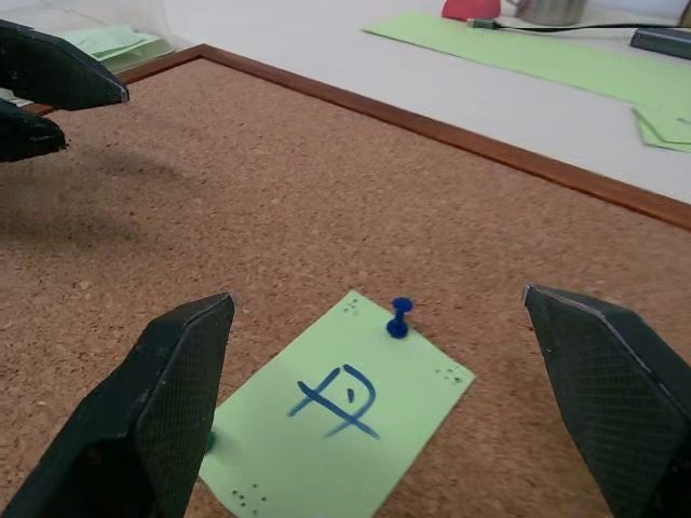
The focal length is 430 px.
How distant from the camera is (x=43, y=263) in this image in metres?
0.17

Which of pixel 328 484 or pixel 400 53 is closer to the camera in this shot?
pixel 328 484

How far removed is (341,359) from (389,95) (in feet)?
0.79

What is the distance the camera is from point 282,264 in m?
0.17

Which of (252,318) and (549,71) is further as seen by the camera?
(549,71)

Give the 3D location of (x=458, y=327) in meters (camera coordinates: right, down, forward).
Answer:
(0.041, 0.024, 0.149)

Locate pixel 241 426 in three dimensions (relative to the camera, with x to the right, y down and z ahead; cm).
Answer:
(-2.9, 4.8, 12.3)

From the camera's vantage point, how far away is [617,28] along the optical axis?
0.45 meters

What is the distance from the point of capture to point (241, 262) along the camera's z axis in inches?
6.68

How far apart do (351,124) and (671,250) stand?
17.0 centimetres

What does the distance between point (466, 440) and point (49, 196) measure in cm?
21.0

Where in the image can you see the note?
(336, 430)

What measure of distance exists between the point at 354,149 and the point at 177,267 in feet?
0.38

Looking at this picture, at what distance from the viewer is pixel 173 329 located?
0.244 feet

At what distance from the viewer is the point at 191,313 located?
0.08 meters

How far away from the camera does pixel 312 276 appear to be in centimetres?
16.5

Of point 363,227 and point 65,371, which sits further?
point 363,227

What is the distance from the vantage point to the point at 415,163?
0.22 m
